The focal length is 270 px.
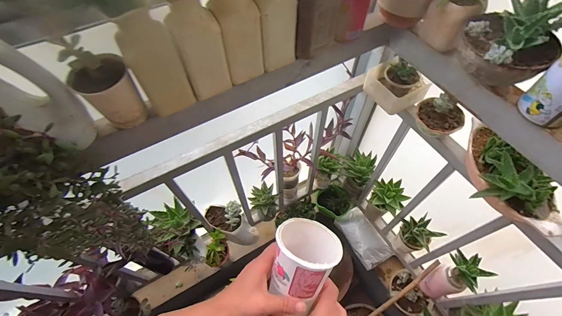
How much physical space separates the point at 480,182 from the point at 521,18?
10.20 inches

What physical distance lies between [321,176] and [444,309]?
55.4cm

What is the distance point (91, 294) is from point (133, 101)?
585 mm

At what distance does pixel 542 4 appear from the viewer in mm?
349

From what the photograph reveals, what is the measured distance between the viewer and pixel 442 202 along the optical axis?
0.770 metres

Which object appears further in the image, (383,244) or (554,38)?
(383,244)

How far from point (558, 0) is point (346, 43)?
0.940ft

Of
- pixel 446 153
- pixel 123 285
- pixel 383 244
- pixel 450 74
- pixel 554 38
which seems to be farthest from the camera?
pixel 383 244

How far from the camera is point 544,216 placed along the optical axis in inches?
16.85

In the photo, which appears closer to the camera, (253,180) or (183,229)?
(183,229)

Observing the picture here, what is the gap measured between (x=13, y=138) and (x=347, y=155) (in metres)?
0.848

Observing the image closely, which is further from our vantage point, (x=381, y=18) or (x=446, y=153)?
(x=446, y=153)

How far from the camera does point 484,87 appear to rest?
430 mm

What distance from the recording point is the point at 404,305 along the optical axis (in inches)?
35.21

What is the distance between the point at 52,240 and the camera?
40.0cm

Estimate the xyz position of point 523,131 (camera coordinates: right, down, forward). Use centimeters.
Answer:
(38.2, -4.2, 42.5)

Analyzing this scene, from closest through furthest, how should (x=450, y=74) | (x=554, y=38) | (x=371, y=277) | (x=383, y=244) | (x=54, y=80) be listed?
1. (x=54, y=80)
2. (x=554, y=38)
3. (x=450, y=74)
4. (x=383, y=244)
5. (x=371, y=277)

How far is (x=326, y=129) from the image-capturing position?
2.595 ft

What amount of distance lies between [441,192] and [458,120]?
0.997 feet

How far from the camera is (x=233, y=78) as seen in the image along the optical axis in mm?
420

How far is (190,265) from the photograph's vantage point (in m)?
1.001

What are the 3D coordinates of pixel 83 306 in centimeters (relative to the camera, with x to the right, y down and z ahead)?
(-48.0, 36.2, 65.4)

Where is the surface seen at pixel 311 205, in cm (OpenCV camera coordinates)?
(11.7, 18.4, 104.3)
